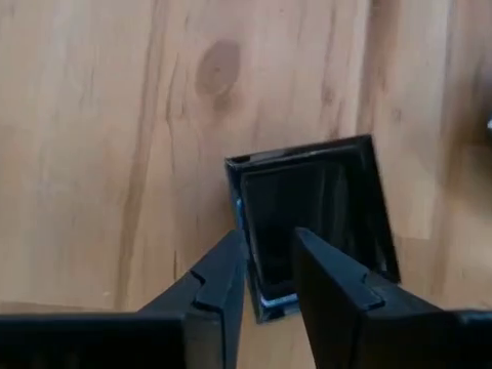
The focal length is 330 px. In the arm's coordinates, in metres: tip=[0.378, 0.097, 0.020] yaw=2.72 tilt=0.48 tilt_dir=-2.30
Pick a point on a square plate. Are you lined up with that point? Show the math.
Square plate: pixel (316, 216)
Spot straight below the gripper: (259, 238)
Offset right in the image ≈ 0.024 m
Offset up in the image ≈ 0.008 m
Image right, in the arm's axes = (cos(yaw), sin(yaw)) = (cos(2.72), sin(2.72)) = (-0.912, 0.409)
Image up, in the arm's axes = (-sin(yaw), cos(yaw)) = (-0.409, -0.912)
Move = offset right × image right + offset up × image up = 0.024 × (-0.912, 0.409) + 0.008 × (-0.409, -0.912) = (-0.025, 0.003) m
Goal = tip + move = (0.378, 0.097) + (-0.025, 0.003) = (0.353, 0.100) m
Distance to move = √((-0.025)² + 0.003²) = 0.025 m
Lined up (within 0.02 m)? 0.025 ≥ 0.02, so no
